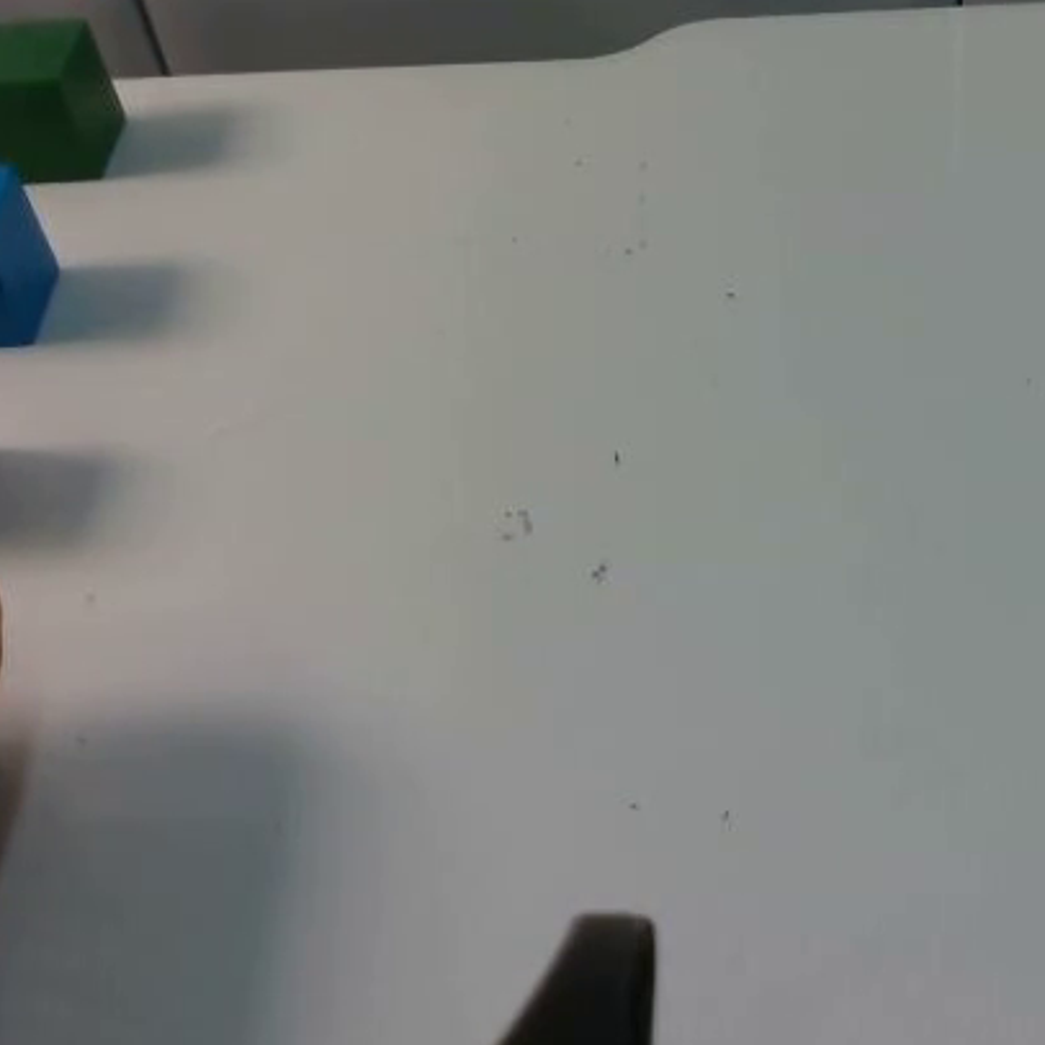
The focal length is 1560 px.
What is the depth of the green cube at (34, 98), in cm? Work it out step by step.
Physical size: about 6.8 cm
Opposite edges: (29, 21), (41, 180)
Size in the image = sqrt((41 - 29)^2 + (180 - 21)^2) = 159 px
Distance from the camera = focal length * physical size / size in the image = 1560 * 6.8 / 159 = 66.7 cm
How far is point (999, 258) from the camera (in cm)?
61.9
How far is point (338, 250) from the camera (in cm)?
65.1
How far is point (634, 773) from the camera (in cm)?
46.7
